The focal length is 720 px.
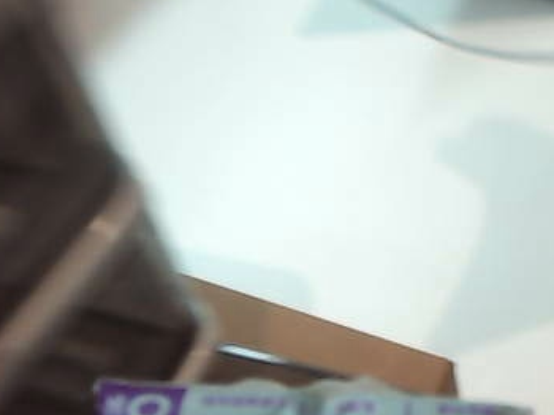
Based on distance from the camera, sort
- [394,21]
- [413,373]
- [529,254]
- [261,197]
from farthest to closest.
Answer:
[394,21] > [261,197] > [529,254] > [413,373]

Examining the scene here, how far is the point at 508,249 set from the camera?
354 millimetres

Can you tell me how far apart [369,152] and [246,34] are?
181 millimetres

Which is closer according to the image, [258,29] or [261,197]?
[261,197]

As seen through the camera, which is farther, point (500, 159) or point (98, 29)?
point (98, 29)

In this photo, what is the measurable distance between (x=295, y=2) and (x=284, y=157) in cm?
18.9

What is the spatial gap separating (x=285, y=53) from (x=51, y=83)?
406 millimetres

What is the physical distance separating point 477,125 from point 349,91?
0.095 m

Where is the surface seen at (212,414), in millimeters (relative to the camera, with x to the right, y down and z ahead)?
(-7, 22, 76)

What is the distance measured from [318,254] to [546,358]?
0.131m

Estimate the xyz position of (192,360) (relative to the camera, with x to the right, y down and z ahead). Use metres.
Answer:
(-0.022, 0.040, 0.191)

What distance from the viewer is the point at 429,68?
1.579 ft

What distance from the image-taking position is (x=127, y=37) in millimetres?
595

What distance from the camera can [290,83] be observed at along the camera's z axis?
1.652 ft

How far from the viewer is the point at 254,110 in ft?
1.610

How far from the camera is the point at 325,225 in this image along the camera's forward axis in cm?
39.6

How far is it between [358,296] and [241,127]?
16.9cm

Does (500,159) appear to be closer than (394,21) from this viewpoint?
Yes

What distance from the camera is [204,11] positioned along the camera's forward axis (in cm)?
60.0

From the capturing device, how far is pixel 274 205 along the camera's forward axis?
41.8 cm

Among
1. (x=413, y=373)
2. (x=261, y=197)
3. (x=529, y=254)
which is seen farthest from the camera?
(x=261, y=197)

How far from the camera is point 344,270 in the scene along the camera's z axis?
37.0cm

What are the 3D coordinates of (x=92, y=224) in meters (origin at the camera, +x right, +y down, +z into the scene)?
(-0.038, 0.004, 0.157)
